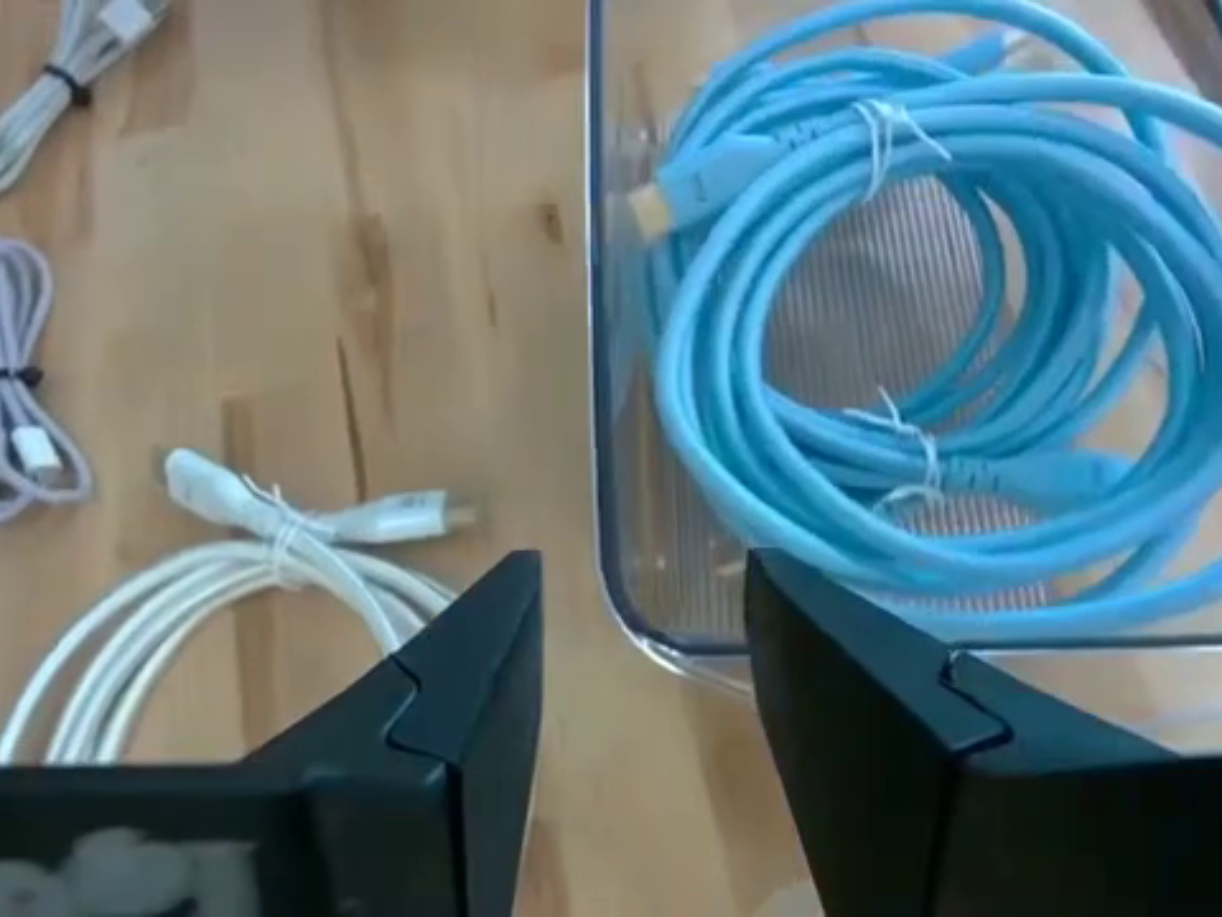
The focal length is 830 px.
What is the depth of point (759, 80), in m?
0.248
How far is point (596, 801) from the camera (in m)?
0.235
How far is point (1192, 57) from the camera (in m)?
0.320
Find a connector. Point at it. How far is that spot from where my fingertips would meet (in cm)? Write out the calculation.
Where the fingertips would meet: at (664, 598), depth ≈ 10.9 cm
Connector: at (31, 441), depth ≈ 27.2 cm
Forward = object depth - fingertip depth = 27.2 - 10.9 = 16.3 cm
Right of the fingertips ≈ -19.3 cm
Down from the fingertips ≈ -2.4 cm
Total distance = √(forward² + right² + down²) = √(16.3² + (-19.3)² + (-2.4)²) = 25.4 cm
